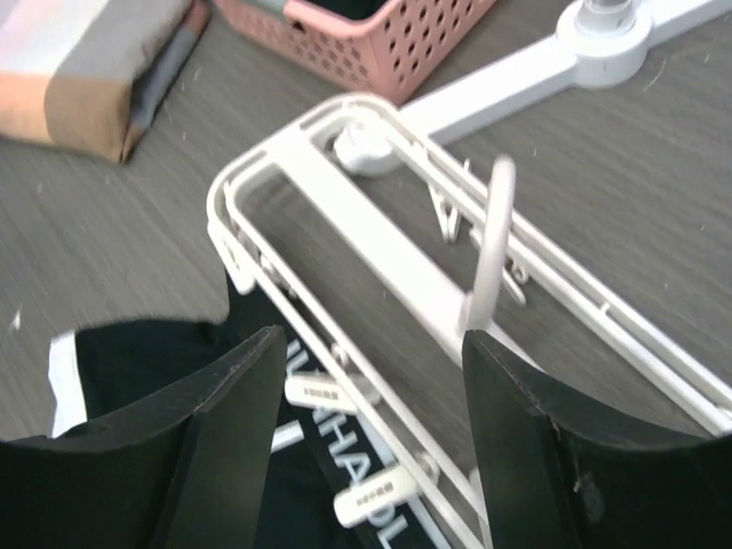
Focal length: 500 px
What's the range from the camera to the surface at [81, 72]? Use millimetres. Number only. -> 401
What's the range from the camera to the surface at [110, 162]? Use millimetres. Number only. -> 413
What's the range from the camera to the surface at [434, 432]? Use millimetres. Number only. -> 262
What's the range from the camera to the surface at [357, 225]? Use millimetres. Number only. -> 281
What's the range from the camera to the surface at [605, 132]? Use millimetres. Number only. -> 305
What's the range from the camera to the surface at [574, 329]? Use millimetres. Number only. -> 264
